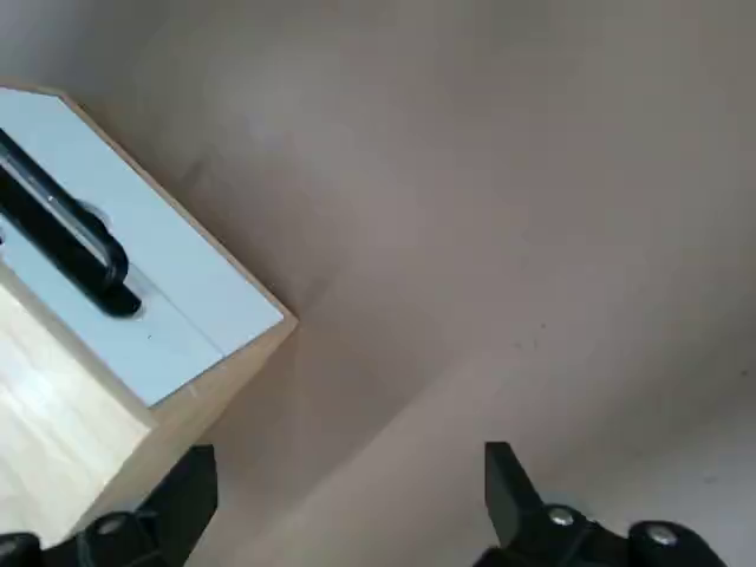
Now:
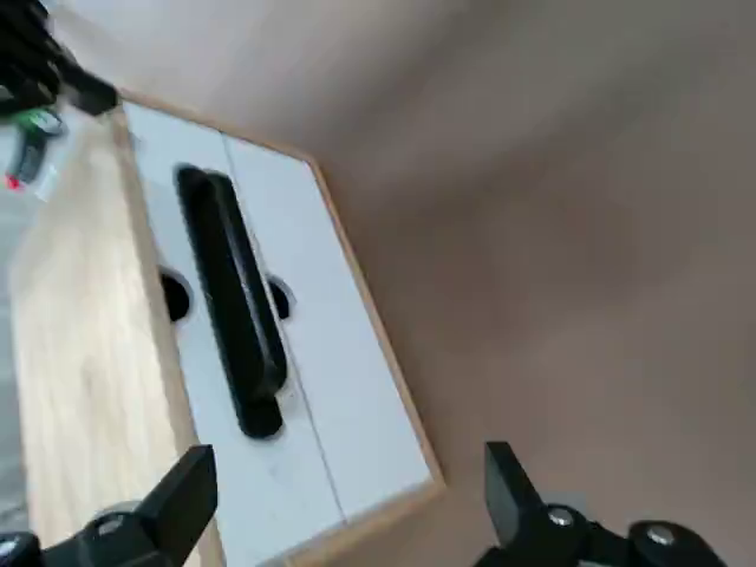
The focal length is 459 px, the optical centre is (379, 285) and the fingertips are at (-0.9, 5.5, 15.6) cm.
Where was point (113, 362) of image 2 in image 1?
out of view
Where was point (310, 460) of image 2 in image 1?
[175, 322]
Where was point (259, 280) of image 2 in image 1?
[66, 194]
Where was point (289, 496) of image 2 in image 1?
[170, 348]
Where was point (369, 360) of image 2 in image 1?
[194, 246]
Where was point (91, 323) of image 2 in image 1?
out of view
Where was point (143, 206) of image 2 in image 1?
out of view
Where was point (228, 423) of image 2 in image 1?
[90, 311]
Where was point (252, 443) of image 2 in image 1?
[118, 320]
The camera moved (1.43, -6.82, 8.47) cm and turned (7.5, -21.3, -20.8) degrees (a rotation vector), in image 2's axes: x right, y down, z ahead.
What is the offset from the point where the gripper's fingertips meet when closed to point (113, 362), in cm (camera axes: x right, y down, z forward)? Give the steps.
Same point in image 1: out of view, so can't triangulate
Estimated depth ≈ 28.6 cm
Right of the camera = (x - centre x) * depth / focal length = (113 - 379) * 28.6 / 459 = -16.6 cm
Down from the camera = (y - centre y) * depth / focal length = (362 - 285) * 28.6 / 459 = 4.8 cm
From the fingertips = (right, down, depth) - fingertips = (-16.6, 4.8, 28.6) - (-0.9, 5.5, 15.6) = (-15.7, -0.7, 13.0) cm
Would closing now pinch that exact spot? no
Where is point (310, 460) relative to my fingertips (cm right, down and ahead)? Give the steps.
Same point in image 1: (175, 322)
Lens distortion: small
Without the rotation = (175, 322) rotated by (-7.5, 21.3, 20.8) degrees = (343, 337)
Disparity in y = 337 - 460 = -123 px
Pixels from centre = 337 - 285 = 52 px
Depth = (focal length * move down - pixels from centre * move ahead) / disparity = (459 * (-6.82) - 52 * 8.47) / (-123) = (-3130.38 - 440.44) / (-123) = -3570.82 / (-123) = 29.0 cm
Right of the camera = (x - centre x) * depth / focal length = (310 - 379) * 29.0 / 459 = -4.4 cm
Down from the camera = (y - centre y) * depth / focal length = (460 - 285) * 29.0 / 459 = 11.1 cm
From the fingertips = (right, down, depth) - fingertips = (-4.4, 11.1, 29.0) - (-0.9, 5.5, 15.6) = (-3.5, 5.6, 13.4) cm
Would closing now pinch that exact spot? no
